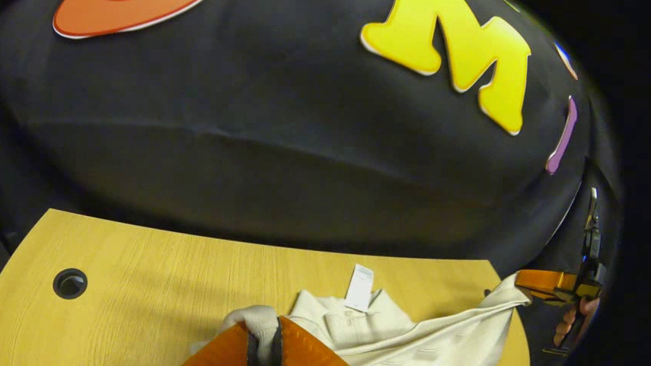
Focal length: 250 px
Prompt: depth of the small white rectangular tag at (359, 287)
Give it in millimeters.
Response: Approximately 338 mm.

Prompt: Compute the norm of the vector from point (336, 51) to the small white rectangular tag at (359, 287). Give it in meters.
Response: 0.362 m or so.

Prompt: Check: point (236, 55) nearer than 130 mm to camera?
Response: no

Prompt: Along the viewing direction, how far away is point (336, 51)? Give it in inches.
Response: Close to 9.5 in.

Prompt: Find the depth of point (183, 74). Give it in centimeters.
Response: 20.9 cm, roughly.

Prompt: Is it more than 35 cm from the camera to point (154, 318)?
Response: no

